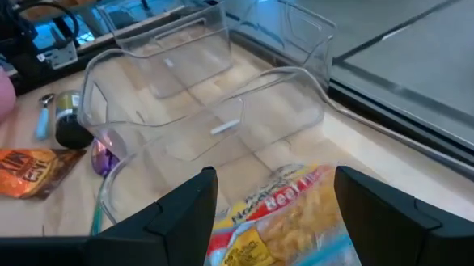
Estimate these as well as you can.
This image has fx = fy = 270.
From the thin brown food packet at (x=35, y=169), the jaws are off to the right as seen in the photo.
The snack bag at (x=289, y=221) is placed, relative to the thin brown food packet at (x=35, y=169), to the right in this shot.
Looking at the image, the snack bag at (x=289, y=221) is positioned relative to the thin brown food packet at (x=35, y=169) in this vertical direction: down.
